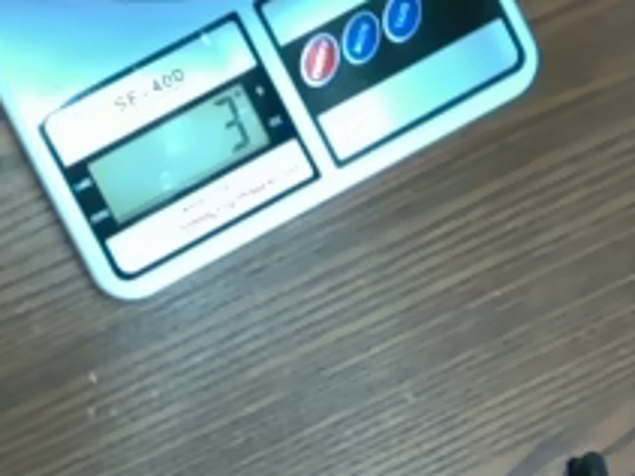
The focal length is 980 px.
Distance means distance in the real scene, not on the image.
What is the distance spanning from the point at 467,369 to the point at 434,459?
0.097ft

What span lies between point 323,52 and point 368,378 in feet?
0.33

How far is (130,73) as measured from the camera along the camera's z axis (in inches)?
11.13

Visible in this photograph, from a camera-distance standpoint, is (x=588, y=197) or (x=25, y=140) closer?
(x=25, y=140)

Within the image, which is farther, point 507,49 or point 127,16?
point 507,49

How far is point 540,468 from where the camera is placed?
0.33 meters

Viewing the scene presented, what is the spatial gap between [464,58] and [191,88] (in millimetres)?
84

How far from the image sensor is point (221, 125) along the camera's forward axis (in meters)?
0.29

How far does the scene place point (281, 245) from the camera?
31.2 centimetres

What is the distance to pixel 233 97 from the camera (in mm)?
291

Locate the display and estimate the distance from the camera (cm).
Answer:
(170, 158), 28.7 cm

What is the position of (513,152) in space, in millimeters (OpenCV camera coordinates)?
(60, -28, 331)

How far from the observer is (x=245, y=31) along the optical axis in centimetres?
29.1

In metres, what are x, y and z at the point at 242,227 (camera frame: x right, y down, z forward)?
(-0.023, -0.003, 0.294)

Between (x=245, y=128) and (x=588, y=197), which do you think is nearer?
(x=245, y=128)

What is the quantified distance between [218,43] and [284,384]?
10.6 centimetres

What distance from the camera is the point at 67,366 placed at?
0.29 m

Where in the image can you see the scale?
[383,91]

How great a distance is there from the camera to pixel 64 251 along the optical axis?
0.30 metres
